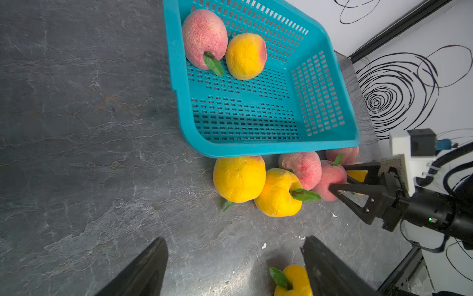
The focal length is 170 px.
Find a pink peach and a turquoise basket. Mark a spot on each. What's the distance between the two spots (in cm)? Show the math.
Pink peach: at (334, 173), depth ~ 32.7 cm
Turquoise basket: at (286, 111), depth ~ 39.4 cm
Gap across the image ~ 14.8 cm
Depth gap = 39.4 - 32.7 = 6.7 cm
Straight-line distance = sqrt(gap across the image**2 + depth gap**2) = sqrt(14.8**2 + 6.7**2) = 16.2 cm
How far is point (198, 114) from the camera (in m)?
0.271
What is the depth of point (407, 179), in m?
0.254
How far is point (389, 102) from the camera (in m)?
0.663
